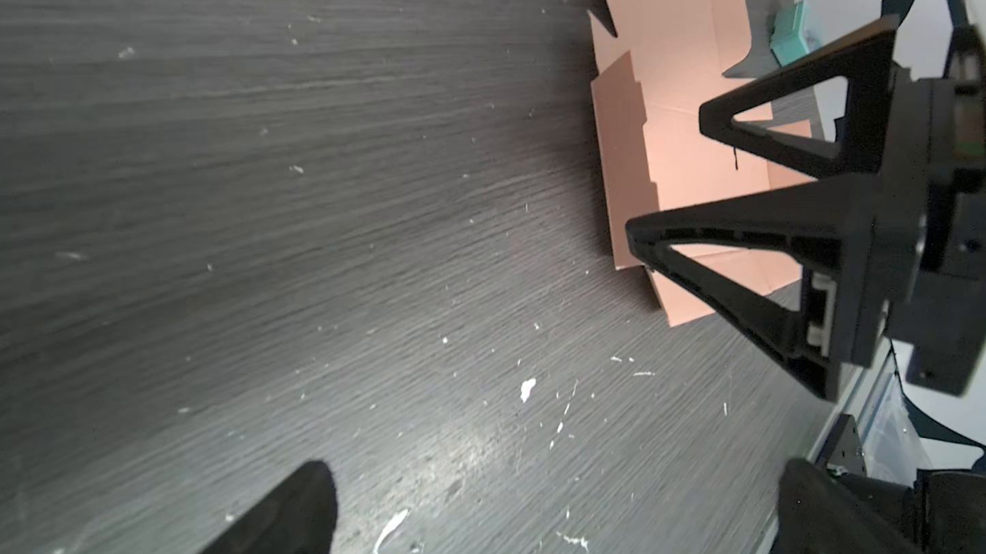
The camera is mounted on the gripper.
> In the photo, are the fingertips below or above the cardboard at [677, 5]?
Below.
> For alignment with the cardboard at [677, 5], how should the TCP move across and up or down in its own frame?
10.2 centimetres right, 7.4 centimetres up.
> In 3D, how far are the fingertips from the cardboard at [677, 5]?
34.9 centimetres.
